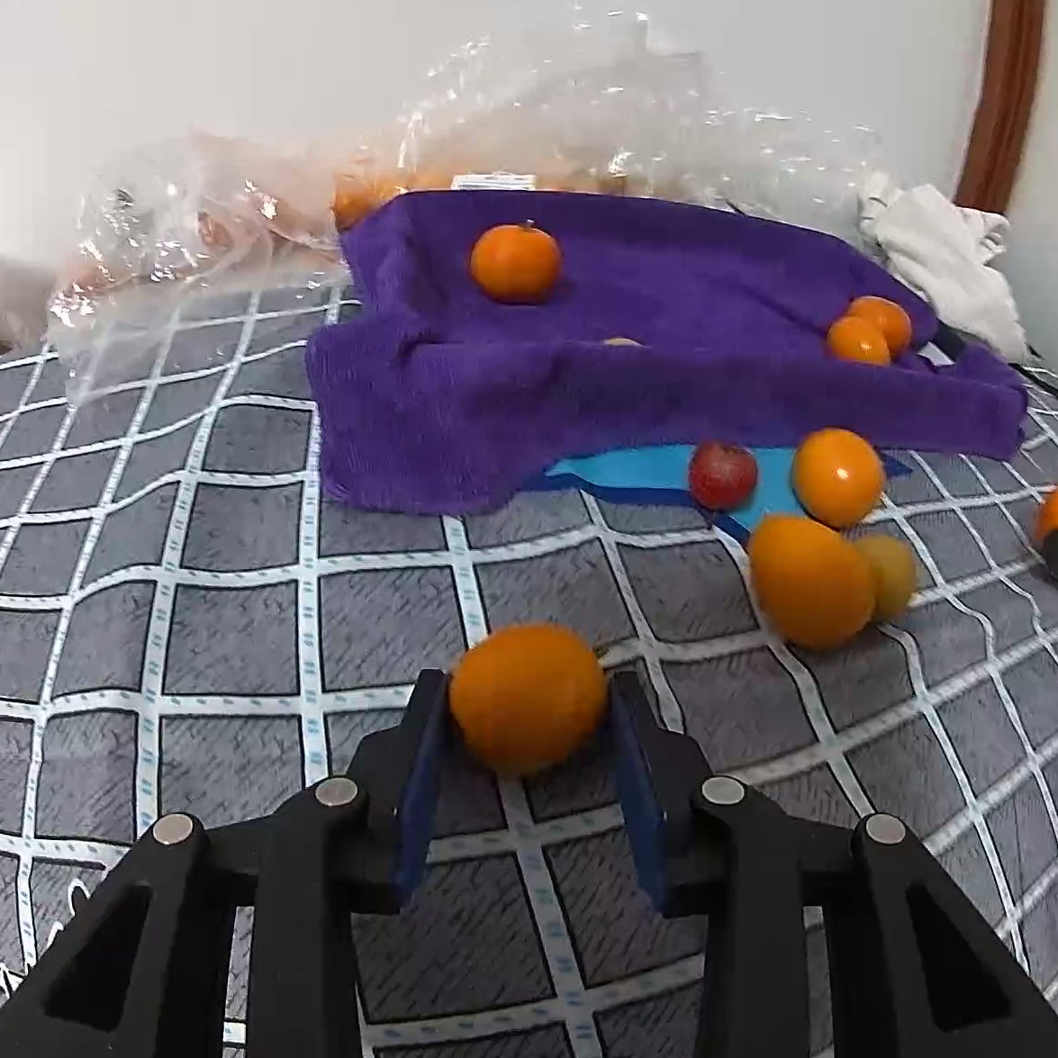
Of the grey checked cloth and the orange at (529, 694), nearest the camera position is the orange.
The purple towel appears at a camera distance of fifteen centimetres.
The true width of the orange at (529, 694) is three centimetres.
